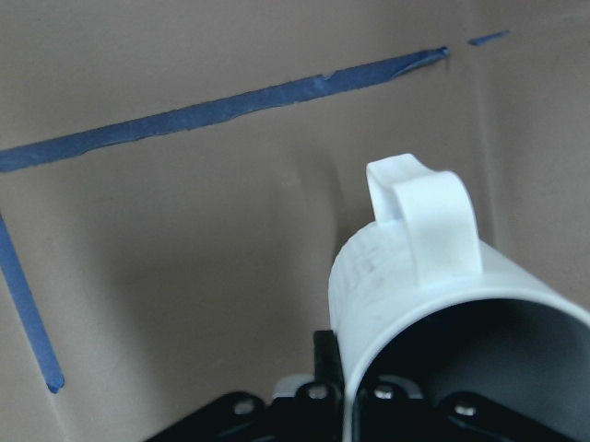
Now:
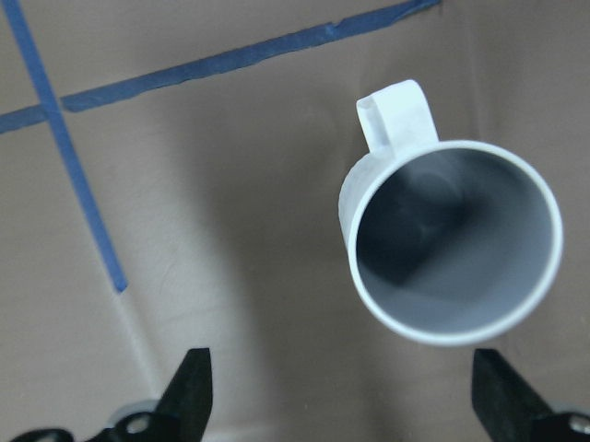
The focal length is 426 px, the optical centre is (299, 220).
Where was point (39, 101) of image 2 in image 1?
out of view
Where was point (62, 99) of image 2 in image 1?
out of view
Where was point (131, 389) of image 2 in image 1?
out of view
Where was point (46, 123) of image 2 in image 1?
out of view
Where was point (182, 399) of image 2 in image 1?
on the gripper
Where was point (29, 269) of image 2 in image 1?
out of view
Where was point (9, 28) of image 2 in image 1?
out of view
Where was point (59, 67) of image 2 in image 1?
out of view
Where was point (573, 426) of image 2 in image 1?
on the gripper
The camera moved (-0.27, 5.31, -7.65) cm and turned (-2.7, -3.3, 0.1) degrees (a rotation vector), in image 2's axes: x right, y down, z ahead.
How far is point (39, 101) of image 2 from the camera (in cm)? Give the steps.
Match in image 1: out of view, so can't triangulate
Estimated depth: about 26.6 cm
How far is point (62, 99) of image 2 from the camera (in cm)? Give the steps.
Match in image 1: out of view, so can't triangulate
Estimated depth: about 26.6 cm
